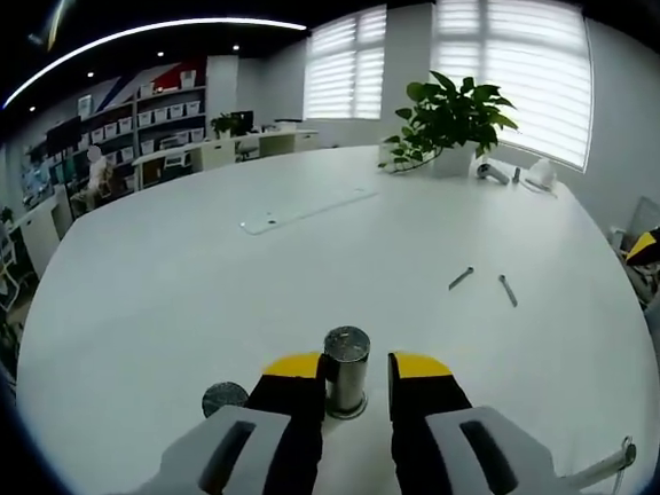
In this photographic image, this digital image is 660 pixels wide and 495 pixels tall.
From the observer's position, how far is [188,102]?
350.8 cm

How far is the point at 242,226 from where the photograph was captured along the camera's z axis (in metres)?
0.35

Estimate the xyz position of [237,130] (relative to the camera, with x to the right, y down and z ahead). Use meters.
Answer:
(-1.296, -1.593, 2.890)

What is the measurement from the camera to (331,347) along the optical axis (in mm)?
94

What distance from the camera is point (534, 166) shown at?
37.31 inches

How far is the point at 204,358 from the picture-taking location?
0.498 feet

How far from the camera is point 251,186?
0.54 metres

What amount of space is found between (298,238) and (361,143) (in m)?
3.18

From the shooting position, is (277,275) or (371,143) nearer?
(277,275)

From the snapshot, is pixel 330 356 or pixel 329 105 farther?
pixel 329 105

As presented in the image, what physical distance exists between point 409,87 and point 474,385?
0.87 metres

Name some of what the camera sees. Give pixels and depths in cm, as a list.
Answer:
- upright metal pin (346, 370): 9.3 cm

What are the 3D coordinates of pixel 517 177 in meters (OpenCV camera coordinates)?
(0.775, -0.301, 0.763)

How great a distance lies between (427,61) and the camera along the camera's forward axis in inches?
76.24

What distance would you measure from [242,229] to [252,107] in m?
5.49

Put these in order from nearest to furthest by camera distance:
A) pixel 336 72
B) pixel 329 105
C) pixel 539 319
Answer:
pixel 539 319 < pixel 336 72 < pixel 329 105

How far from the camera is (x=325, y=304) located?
0.682 ft

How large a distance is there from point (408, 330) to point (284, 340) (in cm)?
9.7
